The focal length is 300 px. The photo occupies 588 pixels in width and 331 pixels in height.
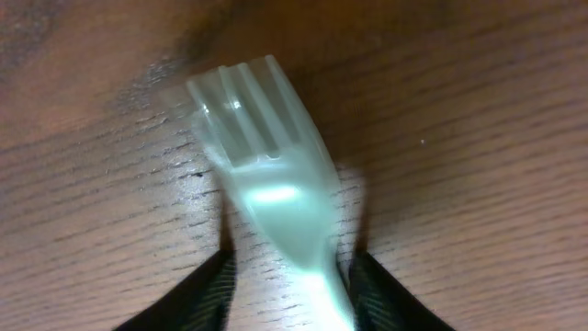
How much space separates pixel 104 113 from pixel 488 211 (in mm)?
105

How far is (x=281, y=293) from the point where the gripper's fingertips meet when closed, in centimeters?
1.1

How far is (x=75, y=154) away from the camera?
0.255 feet

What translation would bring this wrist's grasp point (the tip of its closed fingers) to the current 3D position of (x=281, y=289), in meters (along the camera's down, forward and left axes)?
(0.007, 0.005, 0.003)

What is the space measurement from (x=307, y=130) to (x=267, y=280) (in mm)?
55

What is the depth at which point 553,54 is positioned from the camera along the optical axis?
0.064 meters

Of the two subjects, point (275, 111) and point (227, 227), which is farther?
point (227, 227)

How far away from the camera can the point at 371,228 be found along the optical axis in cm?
8.8

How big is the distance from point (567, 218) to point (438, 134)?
0.050 metres

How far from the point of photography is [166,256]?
0.095m

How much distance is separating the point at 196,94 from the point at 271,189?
0.030 m

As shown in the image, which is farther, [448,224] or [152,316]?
[448,224]

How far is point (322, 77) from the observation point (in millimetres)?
67

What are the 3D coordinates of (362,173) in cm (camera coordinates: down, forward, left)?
(0.2, 7.9, -1.9)

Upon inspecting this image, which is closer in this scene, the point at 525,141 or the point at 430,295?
the point at 525,141

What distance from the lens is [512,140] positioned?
2.89 inches

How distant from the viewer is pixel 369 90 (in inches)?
2.70

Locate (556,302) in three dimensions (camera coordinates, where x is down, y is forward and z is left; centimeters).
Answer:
(4.7, 10.2, -9.1)

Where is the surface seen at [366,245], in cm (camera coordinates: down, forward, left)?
(2.5, 9.1, -2.3)

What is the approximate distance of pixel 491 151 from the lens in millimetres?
75

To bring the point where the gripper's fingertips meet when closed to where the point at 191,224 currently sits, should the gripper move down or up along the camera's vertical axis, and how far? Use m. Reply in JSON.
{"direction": "up", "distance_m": 0.017}

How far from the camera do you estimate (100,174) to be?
0.081 m

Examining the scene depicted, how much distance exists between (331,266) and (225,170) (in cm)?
4.4

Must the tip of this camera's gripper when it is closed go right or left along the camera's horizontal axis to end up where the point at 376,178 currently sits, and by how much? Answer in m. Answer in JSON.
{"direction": "right", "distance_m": 0.023}

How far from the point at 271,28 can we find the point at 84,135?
54 mm
